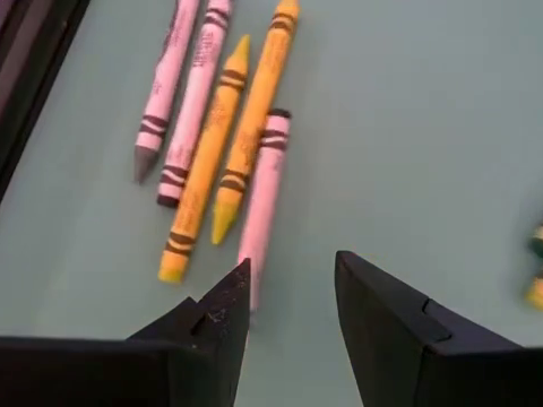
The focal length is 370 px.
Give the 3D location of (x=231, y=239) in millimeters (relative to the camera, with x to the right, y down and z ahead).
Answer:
(-14, 13, 129)

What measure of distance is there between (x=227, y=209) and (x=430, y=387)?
0.271 ft

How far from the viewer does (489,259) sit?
12.8cm

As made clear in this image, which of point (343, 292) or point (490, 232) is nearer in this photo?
point (343, 292)

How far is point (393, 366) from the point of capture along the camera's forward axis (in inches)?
2.75

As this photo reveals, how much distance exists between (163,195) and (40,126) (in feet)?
0.191

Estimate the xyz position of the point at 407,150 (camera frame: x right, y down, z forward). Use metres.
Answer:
(0.049, -0.019, 0.134)

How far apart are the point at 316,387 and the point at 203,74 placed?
0.377 ft

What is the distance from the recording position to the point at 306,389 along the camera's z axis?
0.398ft

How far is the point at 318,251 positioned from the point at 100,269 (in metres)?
0.078

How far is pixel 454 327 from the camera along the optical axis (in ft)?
0.210

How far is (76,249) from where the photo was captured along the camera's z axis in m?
0.128

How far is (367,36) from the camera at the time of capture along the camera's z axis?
0.141 metres

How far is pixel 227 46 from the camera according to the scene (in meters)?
0.140

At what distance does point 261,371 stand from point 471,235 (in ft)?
0.280

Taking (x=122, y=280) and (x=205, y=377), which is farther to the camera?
(x=122, y=280)

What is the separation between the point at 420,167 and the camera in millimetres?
133

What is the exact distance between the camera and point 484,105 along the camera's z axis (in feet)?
0.449

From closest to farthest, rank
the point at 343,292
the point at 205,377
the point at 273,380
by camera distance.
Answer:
the point at 205,377, the point at 343,292, the point at 273,380

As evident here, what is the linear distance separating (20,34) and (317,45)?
10.9 centimetres

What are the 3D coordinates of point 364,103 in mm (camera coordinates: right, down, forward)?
(34, -37, 137)

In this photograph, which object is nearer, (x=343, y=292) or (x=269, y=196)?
(x=343, y=292)

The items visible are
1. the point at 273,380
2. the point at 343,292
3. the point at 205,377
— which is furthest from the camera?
the point at 273,380
